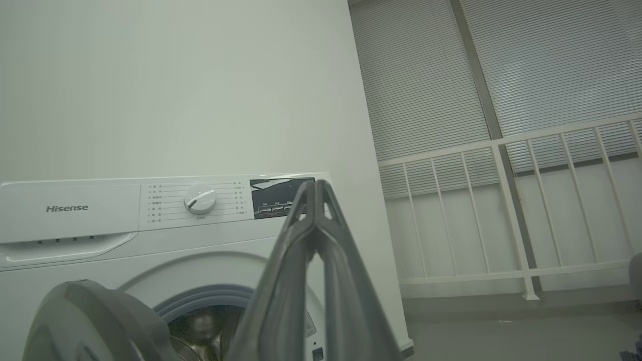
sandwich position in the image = not in this picture
pixel of the railing = 501,145
measured distance the spot at pixel 447,335 to the spot at pixel 525,342 (metres) = 0.37
Euclidean the spot at pixel 354,150–the spot at pixel 534,229 (metres) = 1.20
